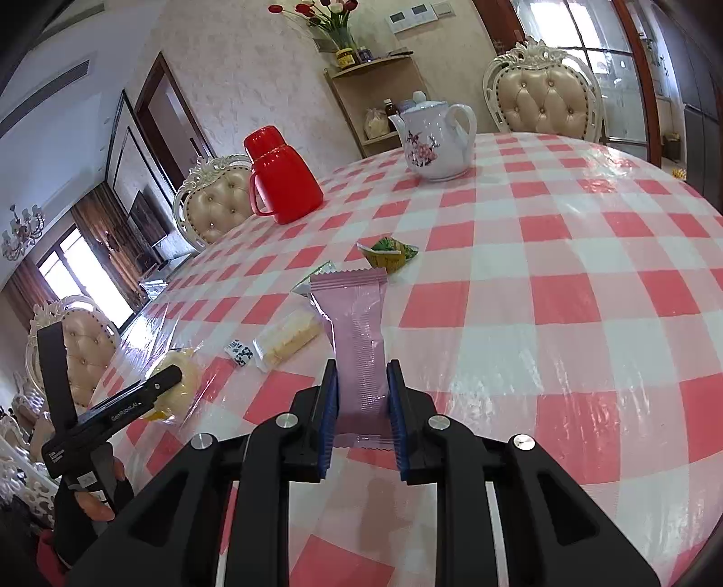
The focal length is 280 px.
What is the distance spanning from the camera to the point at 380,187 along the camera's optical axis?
1.823 ft

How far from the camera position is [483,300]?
21.3 cm

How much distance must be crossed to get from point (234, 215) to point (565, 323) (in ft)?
4.511

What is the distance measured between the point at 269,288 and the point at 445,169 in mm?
347

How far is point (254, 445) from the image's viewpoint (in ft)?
0.211

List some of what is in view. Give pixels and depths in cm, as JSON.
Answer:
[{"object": "biscuits", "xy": [289, 339], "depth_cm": 25.0}, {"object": "cake", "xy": [179, 389], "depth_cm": 21.9}, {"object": "gold-green packet", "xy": [389, 253], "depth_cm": 27.1}, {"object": "small blue-white sachet", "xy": [238, 352], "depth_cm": 26.8}, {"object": "pink snack packet", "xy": [357, 330], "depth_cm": 12.0}]

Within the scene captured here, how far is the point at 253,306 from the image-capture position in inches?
14.34

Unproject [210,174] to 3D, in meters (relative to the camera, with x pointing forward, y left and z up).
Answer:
(1.150, 0.769, 0.638)

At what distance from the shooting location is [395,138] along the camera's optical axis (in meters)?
1.115

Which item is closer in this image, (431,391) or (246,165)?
(431,391)

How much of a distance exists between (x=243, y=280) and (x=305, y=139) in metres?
1.037

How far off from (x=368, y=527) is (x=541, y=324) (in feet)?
0.575

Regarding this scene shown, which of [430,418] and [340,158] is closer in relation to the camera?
[430,418]

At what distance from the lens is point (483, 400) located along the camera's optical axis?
0.152 m

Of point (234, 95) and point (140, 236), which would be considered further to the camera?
point (140, 236)

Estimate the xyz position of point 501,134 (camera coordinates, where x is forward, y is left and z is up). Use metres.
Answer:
(0.605, -0.387, 0.465)

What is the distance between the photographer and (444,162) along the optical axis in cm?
41.3

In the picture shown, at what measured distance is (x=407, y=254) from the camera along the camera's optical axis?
289 mm
